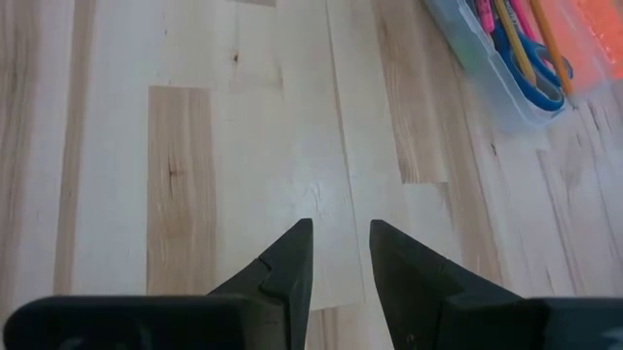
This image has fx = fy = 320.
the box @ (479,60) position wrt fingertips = 135 millimeters to the right, then 55 millimeters up, then 197 millimeters forward
